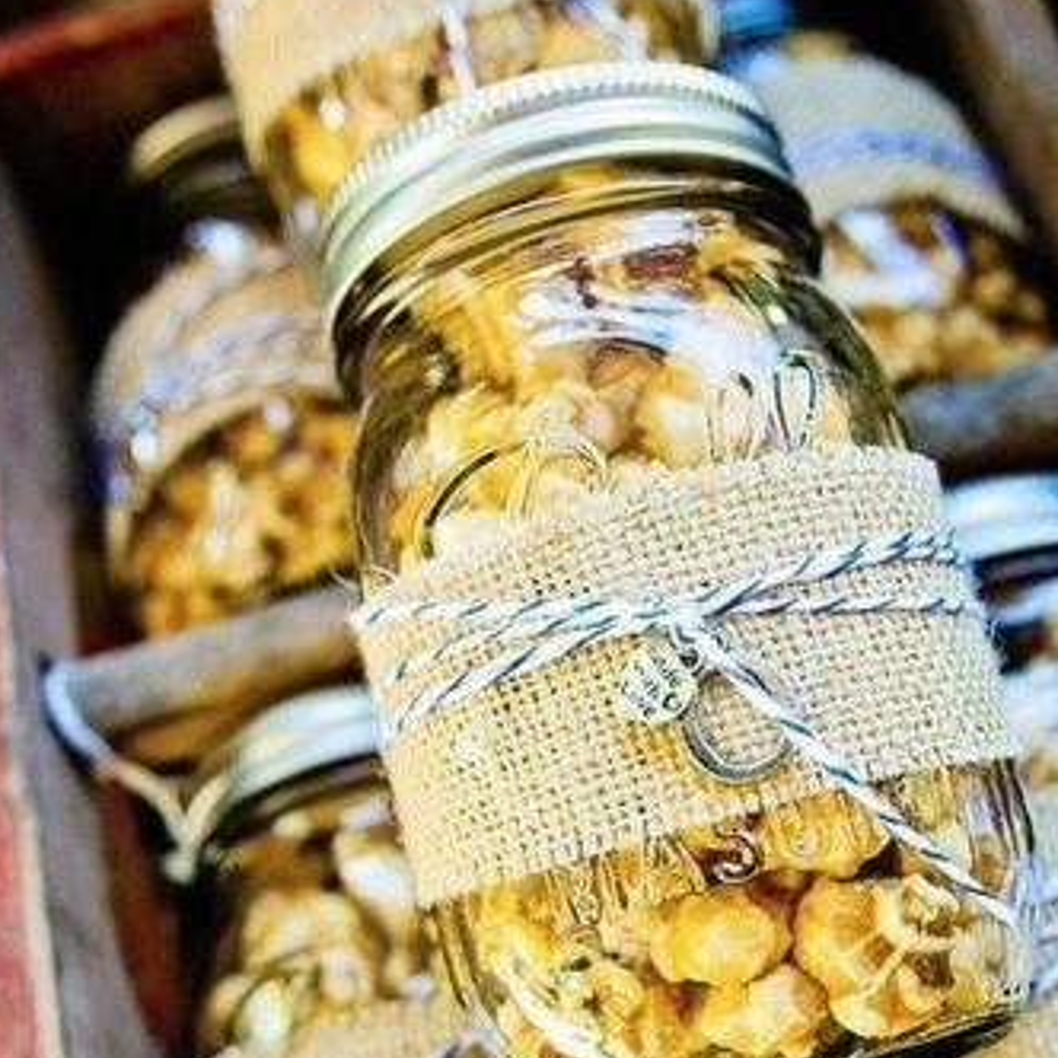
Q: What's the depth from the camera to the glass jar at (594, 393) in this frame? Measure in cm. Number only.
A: 43.4
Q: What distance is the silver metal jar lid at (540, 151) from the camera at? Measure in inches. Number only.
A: 17.6
